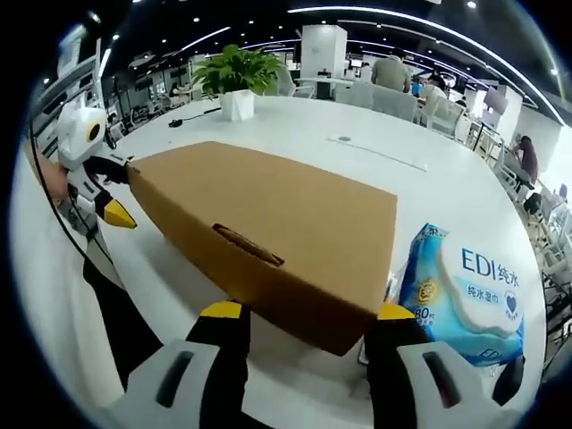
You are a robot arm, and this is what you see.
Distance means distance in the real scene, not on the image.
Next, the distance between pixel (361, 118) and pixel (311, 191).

29.2in

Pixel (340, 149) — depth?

17.9in

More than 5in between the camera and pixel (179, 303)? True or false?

true

